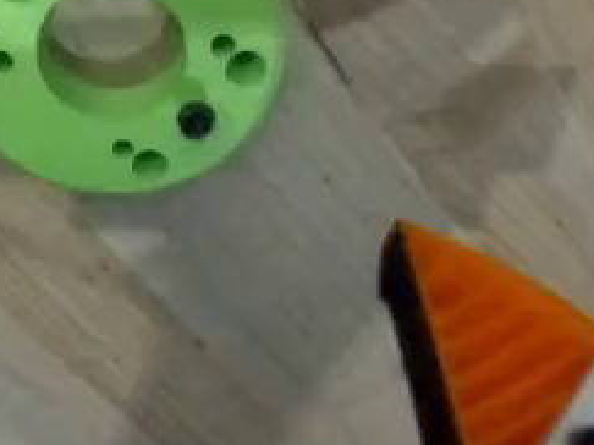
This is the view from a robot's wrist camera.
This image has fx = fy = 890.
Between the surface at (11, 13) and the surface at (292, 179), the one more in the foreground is the surface at (11, 13).
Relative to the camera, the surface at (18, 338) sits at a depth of 0.30 metres.
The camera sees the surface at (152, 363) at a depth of 0.31 metres.
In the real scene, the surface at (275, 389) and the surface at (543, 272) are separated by 0.10 metres, point to point.
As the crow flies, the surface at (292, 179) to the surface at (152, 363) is 0.09 metres.
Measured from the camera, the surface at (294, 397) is 0.33 metres away.
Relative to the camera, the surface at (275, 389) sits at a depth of 0.32 metres.
